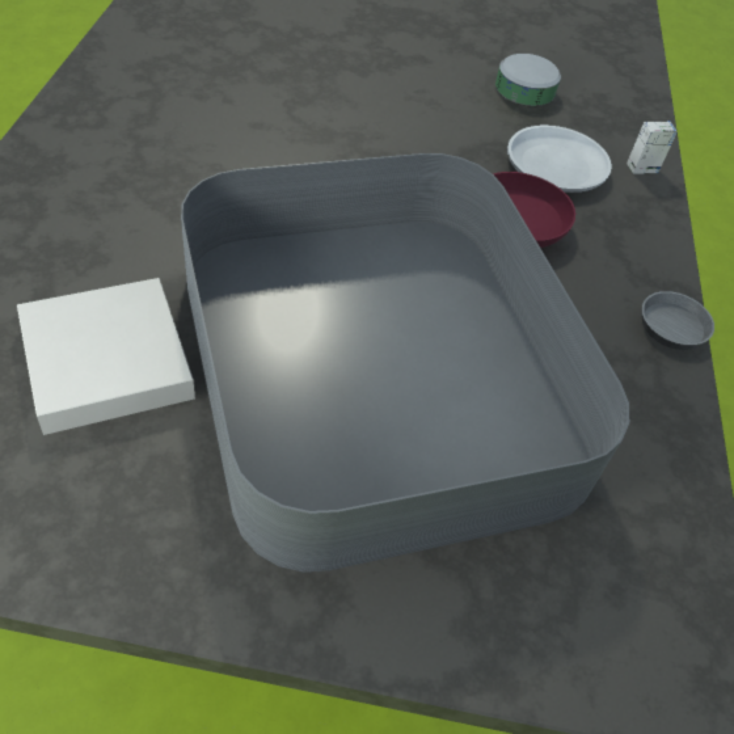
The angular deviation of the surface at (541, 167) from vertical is 90 deg.
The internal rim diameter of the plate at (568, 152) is 12 cm.
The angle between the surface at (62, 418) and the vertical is 0 deg.
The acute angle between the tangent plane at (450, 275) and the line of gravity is 90 deg.
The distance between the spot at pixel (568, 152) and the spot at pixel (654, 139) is 11 cm.
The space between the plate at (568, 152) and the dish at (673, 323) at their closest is 18 cm.
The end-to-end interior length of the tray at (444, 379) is 39 cm.
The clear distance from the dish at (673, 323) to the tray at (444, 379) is 13 cm.
